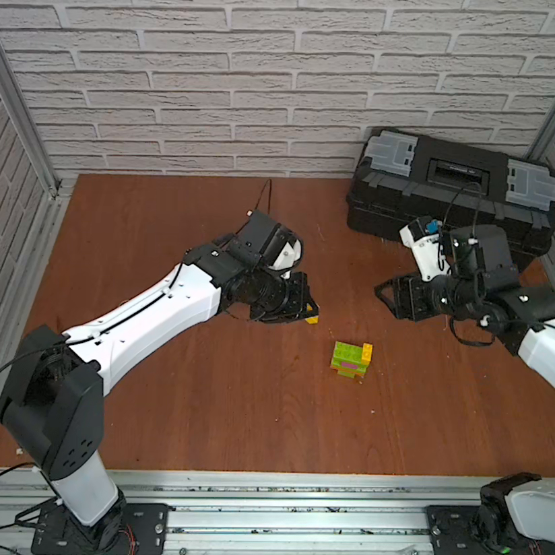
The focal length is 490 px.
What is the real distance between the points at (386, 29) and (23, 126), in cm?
80.8
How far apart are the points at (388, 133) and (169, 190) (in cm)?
54.7
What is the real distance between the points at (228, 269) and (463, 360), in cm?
58.6
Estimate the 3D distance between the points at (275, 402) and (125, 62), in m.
0.74
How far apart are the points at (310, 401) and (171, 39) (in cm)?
74.8
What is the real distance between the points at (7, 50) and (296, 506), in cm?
101.5
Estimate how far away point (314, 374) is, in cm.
92.1
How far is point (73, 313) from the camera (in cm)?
100.0
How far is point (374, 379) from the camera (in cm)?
91.9
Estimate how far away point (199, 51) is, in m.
1.00
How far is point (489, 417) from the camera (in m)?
0.87
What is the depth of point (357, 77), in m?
1.04
